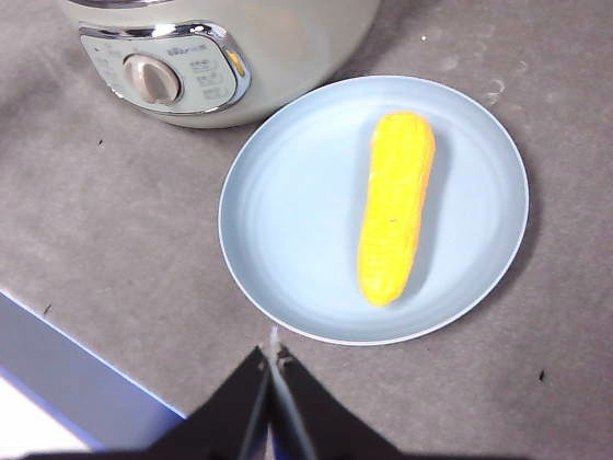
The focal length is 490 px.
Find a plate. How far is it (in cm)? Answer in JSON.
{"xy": [274, 209], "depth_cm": 36.3}
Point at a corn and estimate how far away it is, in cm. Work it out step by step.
Position in the image: (394, 207)
Opposite edges: (383, 306), (407, 112)
Size in the image = √((407 - 383)² + (306 - 112)²) = 195 px
Real size ≈ 12.9 cm
Depth = focal length × real size / size in the image = 490 × 12.9 / 195 = 32.4 cm
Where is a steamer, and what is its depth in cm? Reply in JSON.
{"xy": [274, 45], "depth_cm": 32.7}
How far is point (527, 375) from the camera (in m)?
0.280
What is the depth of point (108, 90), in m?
0.470
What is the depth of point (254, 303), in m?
0.318
